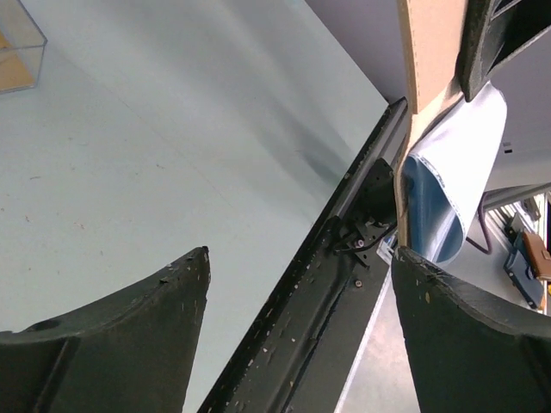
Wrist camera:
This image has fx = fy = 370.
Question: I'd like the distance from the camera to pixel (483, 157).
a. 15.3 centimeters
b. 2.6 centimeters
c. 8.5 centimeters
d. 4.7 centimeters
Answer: a

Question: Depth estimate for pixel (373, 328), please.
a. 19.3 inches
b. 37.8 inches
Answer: a

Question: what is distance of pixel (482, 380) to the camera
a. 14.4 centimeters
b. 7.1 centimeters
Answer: b

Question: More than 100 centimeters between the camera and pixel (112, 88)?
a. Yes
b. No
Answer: b

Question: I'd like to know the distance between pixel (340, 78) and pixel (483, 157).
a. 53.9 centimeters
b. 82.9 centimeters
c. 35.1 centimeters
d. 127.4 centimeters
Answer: a

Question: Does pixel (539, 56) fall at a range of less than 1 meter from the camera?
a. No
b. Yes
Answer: b

